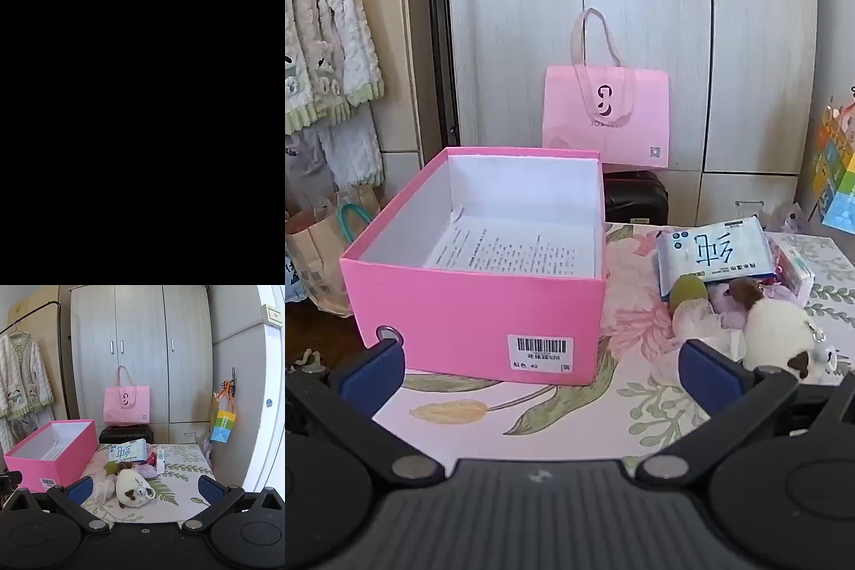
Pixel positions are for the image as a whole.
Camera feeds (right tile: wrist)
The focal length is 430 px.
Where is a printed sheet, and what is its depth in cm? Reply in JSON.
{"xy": [521, 251], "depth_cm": 52.3}
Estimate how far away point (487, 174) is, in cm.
55.6
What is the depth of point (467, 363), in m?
0.340
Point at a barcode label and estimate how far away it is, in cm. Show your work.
Location: (539, 351)
Edge pixels: (508, 353), (573, 356)
Size in pixels = sqrt((573 - 508)^2 + (356 - 353)^2) = 65 px
Actual size: about 5.1 cm
Distance = focal length * actual size / size in pixels = 430 * 5.1 / 65 = 33.7 cm
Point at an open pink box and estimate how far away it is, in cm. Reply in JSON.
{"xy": [476, 314], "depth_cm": 31.0}
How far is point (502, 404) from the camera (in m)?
0.324
